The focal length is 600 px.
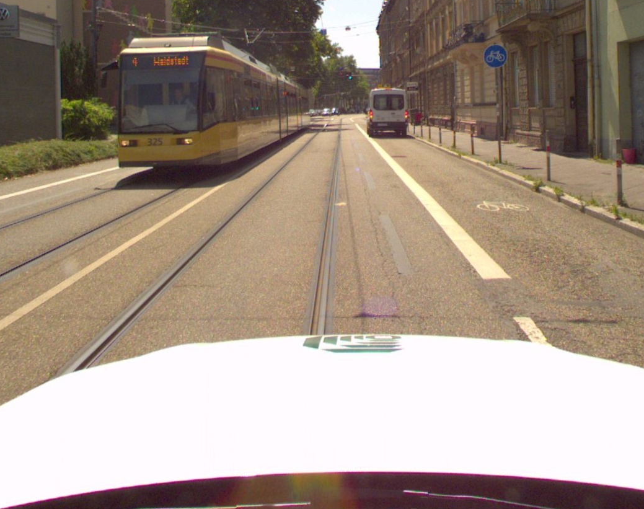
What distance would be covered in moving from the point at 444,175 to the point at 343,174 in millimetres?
2328

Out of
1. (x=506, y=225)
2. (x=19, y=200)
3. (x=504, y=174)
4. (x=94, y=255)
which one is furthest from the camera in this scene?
(x=504, y=174)

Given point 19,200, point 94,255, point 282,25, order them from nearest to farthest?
point 94,255 < point 19,200 < point 282,25

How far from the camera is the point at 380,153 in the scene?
65.2 ft

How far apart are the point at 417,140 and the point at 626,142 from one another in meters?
15.0

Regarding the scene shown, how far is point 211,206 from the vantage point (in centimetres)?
997

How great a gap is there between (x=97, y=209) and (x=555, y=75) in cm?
1374

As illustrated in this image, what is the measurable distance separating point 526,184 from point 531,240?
5.10 meters

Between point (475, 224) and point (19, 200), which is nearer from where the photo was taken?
point (475, 224)

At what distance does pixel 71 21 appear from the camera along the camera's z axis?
1799 inches

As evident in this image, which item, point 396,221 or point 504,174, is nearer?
point 396,221

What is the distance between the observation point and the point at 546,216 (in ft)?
28.0

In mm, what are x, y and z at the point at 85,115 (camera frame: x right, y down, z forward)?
(-11933, -6930, 30101)

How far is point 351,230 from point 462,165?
28.8 feet

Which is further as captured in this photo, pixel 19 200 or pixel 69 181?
pixel 69 181

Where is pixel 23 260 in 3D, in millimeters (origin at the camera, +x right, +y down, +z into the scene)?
(-3170, 22, 6749)

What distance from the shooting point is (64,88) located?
32387 mm

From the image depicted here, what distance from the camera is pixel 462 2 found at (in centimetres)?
2900

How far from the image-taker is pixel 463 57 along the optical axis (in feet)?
88.5

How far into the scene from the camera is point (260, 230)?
7973 mm

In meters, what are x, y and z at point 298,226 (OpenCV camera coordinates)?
(-0.30, -0.40, 8.21)

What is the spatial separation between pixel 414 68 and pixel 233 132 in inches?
1549

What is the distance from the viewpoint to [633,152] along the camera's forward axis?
13406 millimetres
